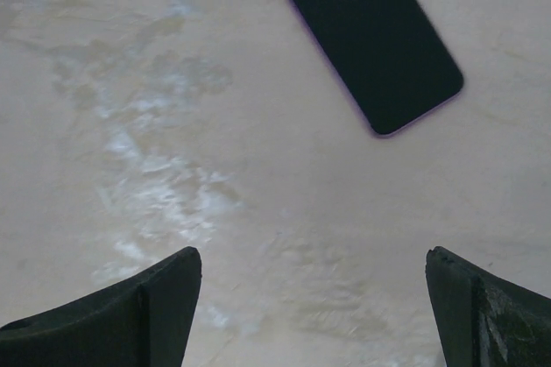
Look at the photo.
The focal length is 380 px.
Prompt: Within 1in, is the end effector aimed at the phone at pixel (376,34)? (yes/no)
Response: No

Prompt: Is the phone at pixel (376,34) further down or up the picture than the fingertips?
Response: Up

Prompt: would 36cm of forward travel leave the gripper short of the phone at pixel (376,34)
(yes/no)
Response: No

